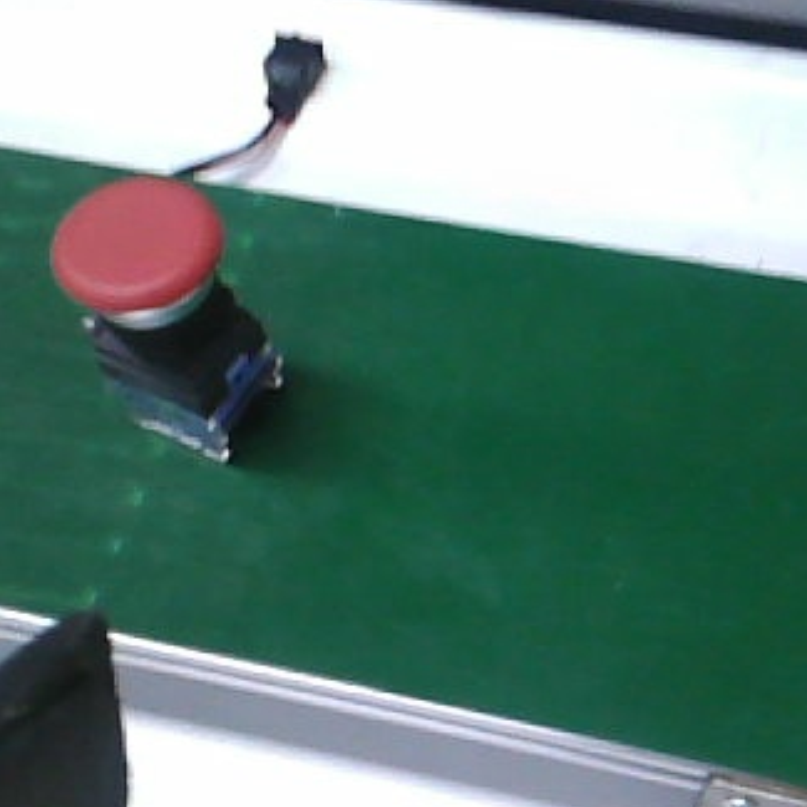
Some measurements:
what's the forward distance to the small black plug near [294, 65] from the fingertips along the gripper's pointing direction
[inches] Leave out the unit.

16.1

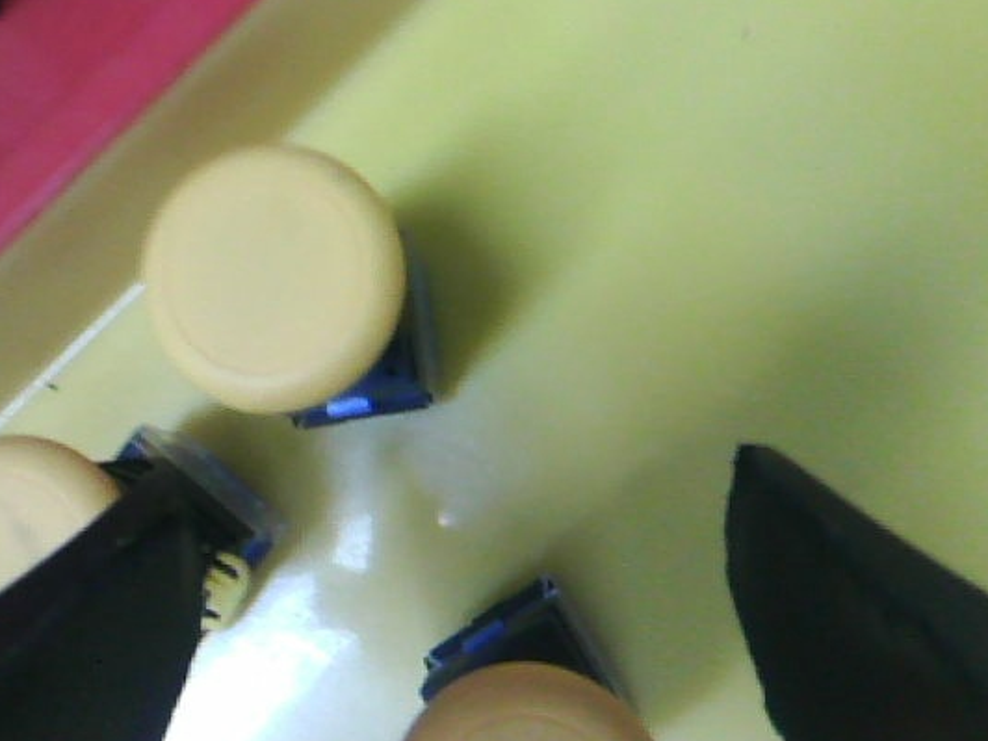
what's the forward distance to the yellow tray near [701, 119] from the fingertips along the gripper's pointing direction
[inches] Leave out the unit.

4.1

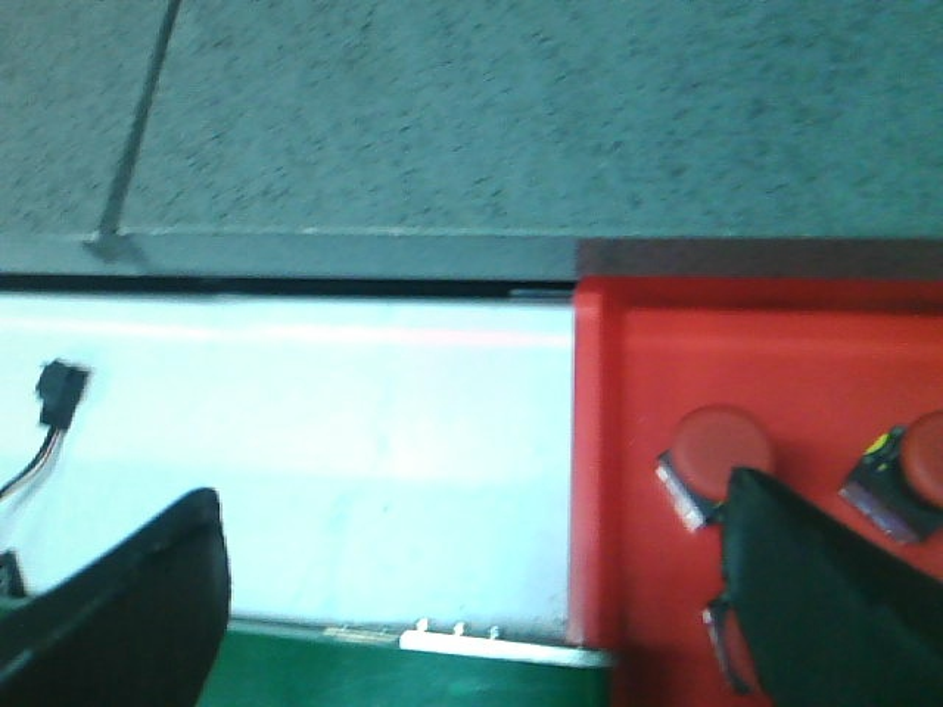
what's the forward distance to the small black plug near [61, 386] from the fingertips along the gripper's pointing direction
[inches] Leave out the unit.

11.0

